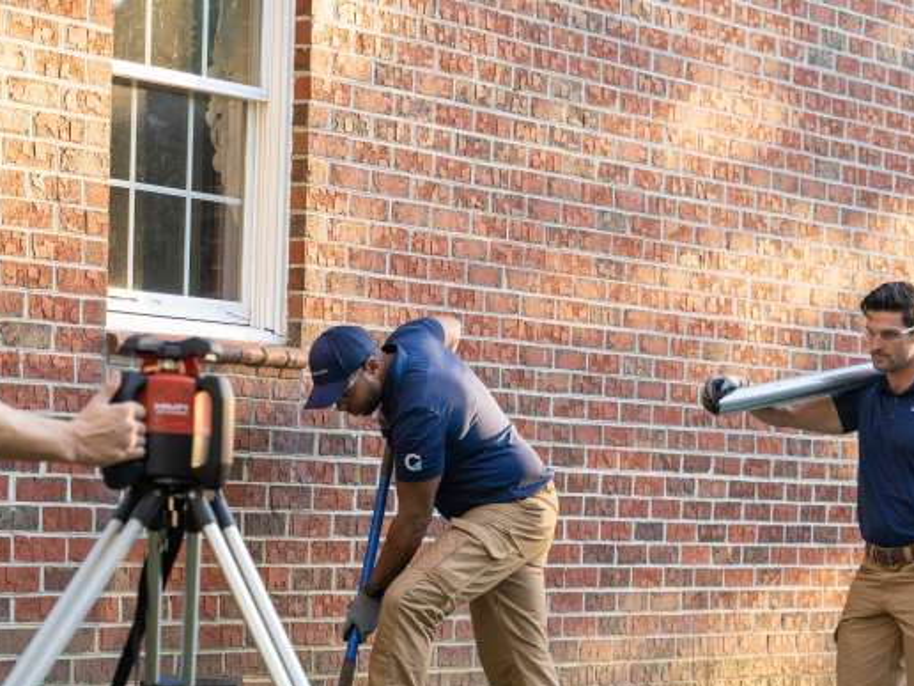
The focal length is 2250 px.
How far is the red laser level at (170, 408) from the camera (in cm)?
463.3
